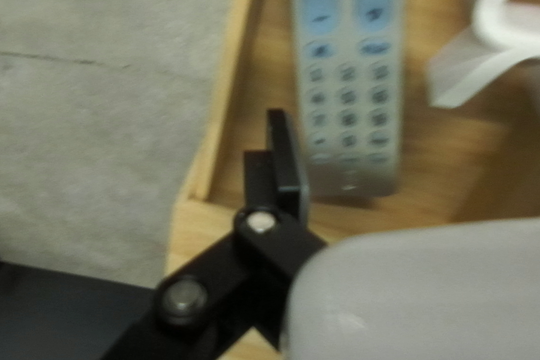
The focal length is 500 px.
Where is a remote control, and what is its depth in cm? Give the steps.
Pixel: (348, 50)
Edges: (294, 41), (402, 41)
Size in the image = 402 − 294 = 108 px
Real size ≈ 4.9 cm
Distance from the camera = focal length × real size ÷ size in the image = 500 × 4.9 ÷ 108 = 22.7 cm
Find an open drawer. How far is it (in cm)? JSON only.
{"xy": [235, 50], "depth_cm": 19.9}
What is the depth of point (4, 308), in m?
0.631
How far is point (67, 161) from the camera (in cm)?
49.3
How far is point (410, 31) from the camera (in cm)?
24.3
